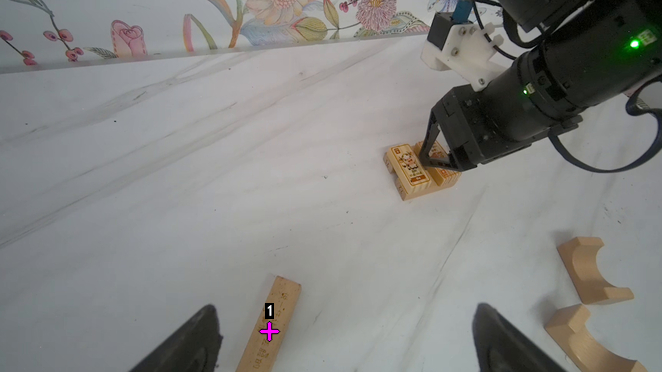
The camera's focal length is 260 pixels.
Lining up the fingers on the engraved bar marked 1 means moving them 6 cm left and 12 cm down.
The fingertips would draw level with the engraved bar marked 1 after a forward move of 8 cm.
